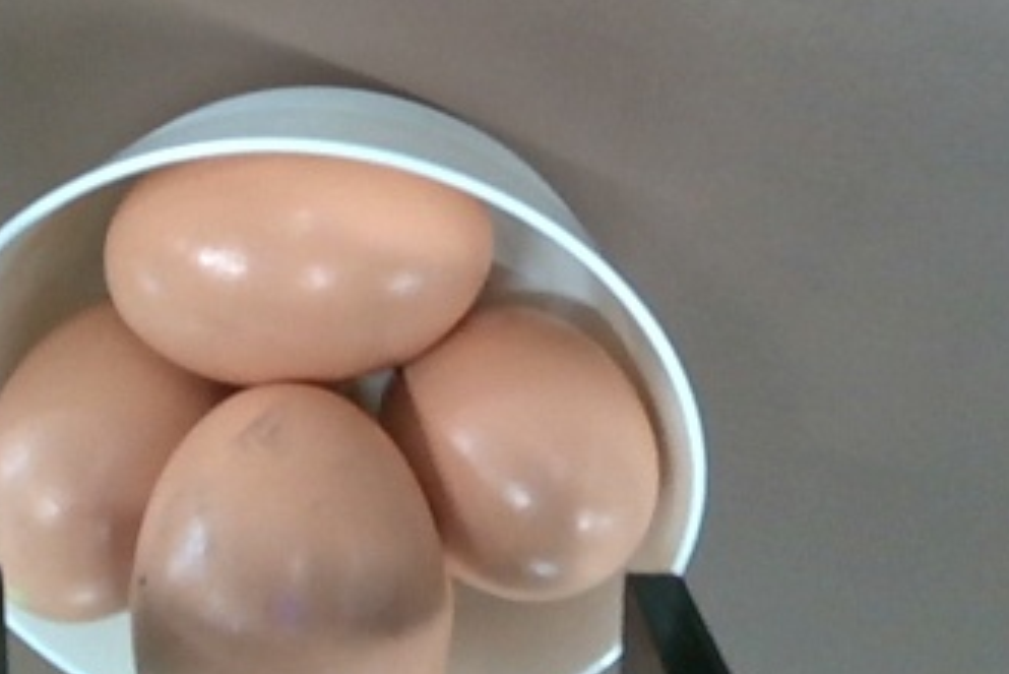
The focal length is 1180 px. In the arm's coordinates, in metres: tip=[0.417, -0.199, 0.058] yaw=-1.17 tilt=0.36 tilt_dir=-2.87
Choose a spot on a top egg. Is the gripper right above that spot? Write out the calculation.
Top egg: at (288, 587)
Going straight down, the gripper lands at: (322, 608)
Error right in the picture ≈ -0.003 m
Error up in the picture ≈ 0.012 m
Picture right, in the arm's axes = (cos(yaw), sin(yaw)) = (cos(-1.17), sin(-1.17)) = (0.390, -0.921)
Picture up, in the arm's axes = (-sin(yaw), cos(yaw)) = (0.921, 0.390)
Move = error right × picture right + error up × picture up = -0.003 × (0.390, -0.921) + 0.012 × (0.921, 0.390) = (0.010, 0.007) m
New position = tip + move = (0.417, -0.199) + (0.010, 0.007) = (0.427, -0.192) m
Distance to move = √(0.010² + 0.007²) = 0.012 m
Lined up (within 0.02 m)? 0.012 < 0.02, so yes
